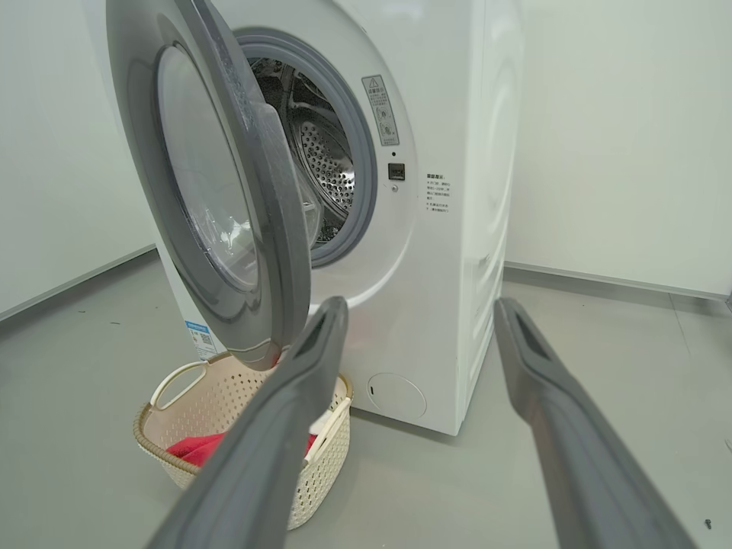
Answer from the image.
- the surface at x=627, y=333 vs the surface at x=36, y=315 farther: The surface at x=36, y=315.
- the surface at x=576, y=117 depth value: 82.9 cm.
- the surface at x=543, y=210 vs the surface at x=672, y=380 nearer camera: The surface at x=672, y=380.
- depth at the surface at x=52, y=350: 98.8 cm.
- the surface at x=29, y=22 depth (from camera): 101.1 cm.
- the surface at x=52, y=350 / the surface at x=29, y=22 distance: 82.7 cm.
